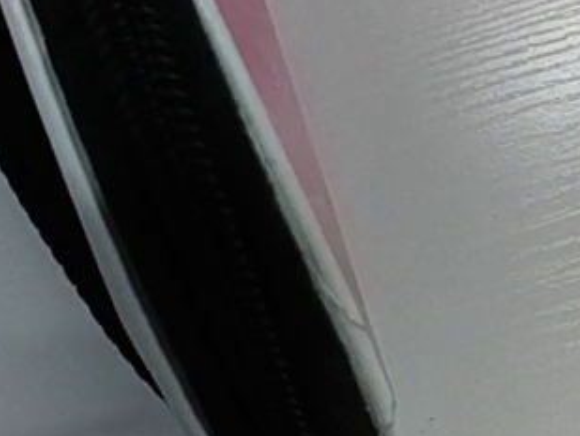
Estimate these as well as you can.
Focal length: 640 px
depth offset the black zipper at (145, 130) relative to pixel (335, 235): -83 millimeters
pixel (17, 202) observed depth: 171 millimeters
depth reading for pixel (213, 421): 78 millimeters
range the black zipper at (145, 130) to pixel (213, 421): 37 millimeters
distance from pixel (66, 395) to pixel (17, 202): 57 millimeters
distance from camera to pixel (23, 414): 172 millimeters
